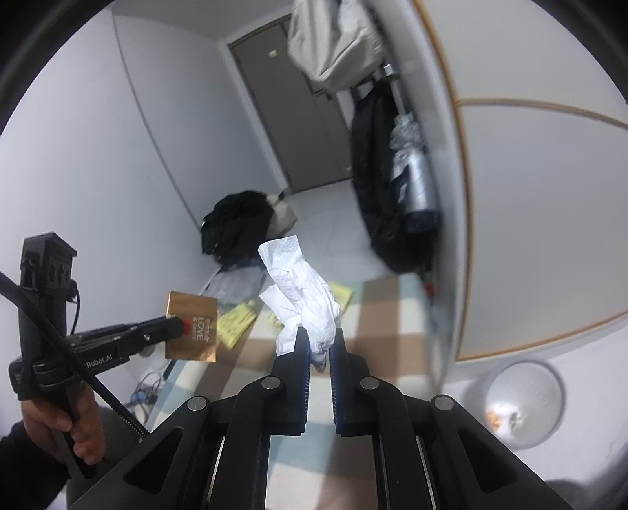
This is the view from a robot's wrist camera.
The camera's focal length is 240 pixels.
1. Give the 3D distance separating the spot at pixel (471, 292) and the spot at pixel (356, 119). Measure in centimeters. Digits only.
41
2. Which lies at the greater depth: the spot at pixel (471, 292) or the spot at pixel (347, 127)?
spot at pixel (347, 127)
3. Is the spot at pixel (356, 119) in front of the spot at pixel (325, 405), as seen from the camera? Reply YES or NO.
NO
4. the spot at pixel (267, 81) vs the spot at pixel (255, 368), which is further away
spot at pixel (267, 81)
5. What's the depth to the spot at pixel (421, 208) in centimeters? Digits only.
40
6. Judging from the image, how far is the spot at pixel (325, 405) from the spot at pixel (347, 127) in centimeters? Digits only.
250
